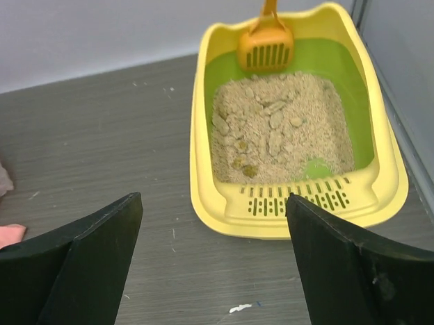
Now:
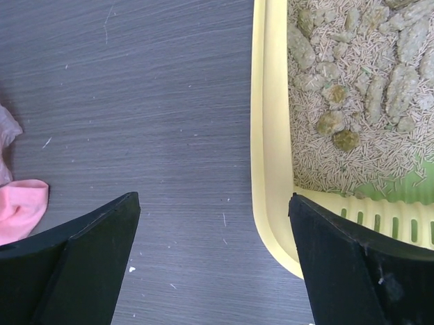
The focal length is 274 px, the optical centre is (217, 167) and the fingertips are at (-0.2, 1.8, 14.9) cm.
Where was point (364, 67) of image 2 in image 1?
[255, 131]
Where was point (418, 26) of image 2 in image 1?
[277, 113]
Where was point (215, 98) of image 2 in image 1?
[170, 156]
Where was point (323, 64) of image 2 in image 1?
[233, 131]
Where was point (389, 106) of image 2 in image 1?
[270, 150]
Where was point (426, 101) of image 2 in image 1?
[289, 147]
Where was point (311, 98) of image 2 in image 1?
[228, 150]
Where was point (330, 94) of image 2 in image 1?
[238, 145]
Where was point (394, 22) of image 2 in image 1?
[266, 111]
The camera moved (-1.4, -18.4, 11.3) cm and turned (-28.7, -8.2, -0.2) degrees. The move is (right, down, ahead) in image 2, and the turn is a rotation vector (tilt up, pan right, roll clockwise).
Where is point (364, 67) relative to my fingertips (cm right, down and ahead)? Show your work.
Same point in image 1: (255, 131)
Lens distortion: small
Corrected for the turn = (255, 131) rotated by (28.7, 8.2, 0.2) degrees = (311, -38)
Parallax in y = -38 − 67 = -105 px
Pixels from centre = -38 − 167 = -205 px
Depth = (focal length × move down − pixels from centre × move ahead) / parallax = (274 × (-18.4) − (-205) × 11.3) / (-105) = (-5041.6 − (-2316.5)) / (-105) = -2725.1 / (-105) = 26.0 cm
Right of the camera ≈ 14.1 cm
Down from the camera ≈ -9.6 cm
From the fingertips = (right, down, depth) − fingertips = (14.1, -9.6, 26.0) − (-0.2, 1.8, 14.9) = (14.3, -11.4, 11.1) cm
Would closing now pinch that exact spot? no
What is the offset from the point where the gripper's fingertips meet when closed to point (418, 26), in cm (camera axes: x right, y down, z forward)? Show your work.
Same point in image 1: (277, 113)
Lens distortion: small
Corrected for the turn = (277, 113) rotated by (28.7, 8.2, 0.2) degrees = (345, -70)
Parallax in y = -70 − 26 = -96 px
Pixels from centre = -70 − 167 = -237 px
Depth = (focal length × move down − pixels from centre × move ahead) / parallax = (274 × (-18.4) − (-237) × 11.3) / (-96) = (-5041.6 − (-2678.1)) / (-96) = -2363.5 / (-96) = 24.6 cm
Right of the camera ≈ 18.3 cm
Down from the camera ≈ -12.8 cm
From the fingertips = (right, down, depth) − fingertips = (18.3, -12.8, 24.6) − (-0.2, 1.8, 14.9) = (18.5, -14.6, 9.7) cm
Would closing now pinch that exact spot? no
